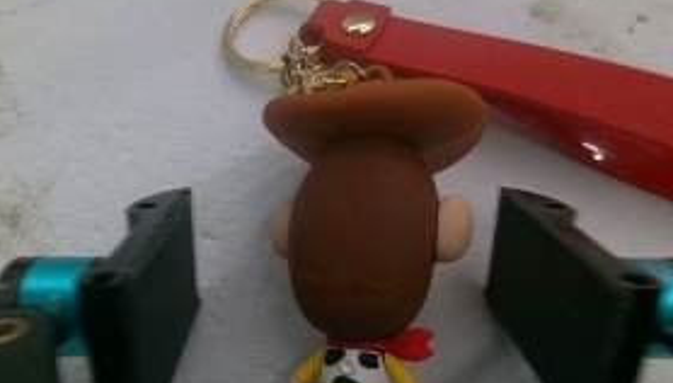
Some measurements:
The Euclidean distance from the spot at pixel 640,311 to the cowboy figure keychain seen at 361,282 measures 3.8 cm.
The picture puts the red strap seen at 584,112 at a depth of 11.2 cm.
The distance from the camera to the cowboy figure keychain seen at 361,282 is 8.4 cm.
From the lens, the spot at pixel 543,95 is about 11.3 cm away.
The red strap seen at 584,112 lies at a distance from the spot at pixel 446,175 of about 3.0 cm.
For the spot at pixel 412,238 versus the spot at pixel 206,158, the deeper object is the spot at pixel 206,158.
